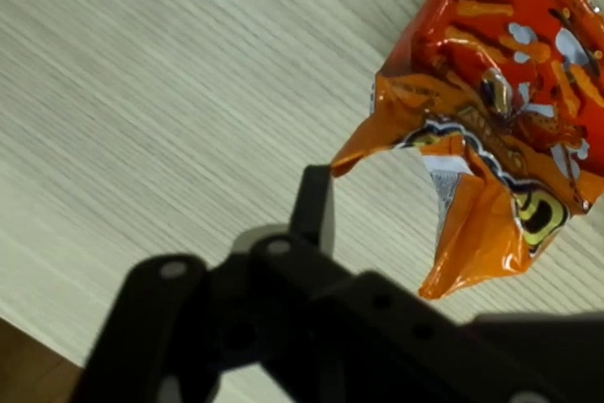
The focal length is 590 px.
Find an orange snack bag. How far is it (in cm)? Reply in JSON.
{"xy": [522, 51], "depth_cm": 19.7}
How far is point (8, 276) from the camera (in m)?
0.31
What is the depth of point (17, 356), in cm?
138.4
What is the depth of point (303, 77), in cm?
25.0
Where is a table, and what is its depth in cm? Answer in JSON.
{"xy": [140, 117], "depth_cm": 26.6}
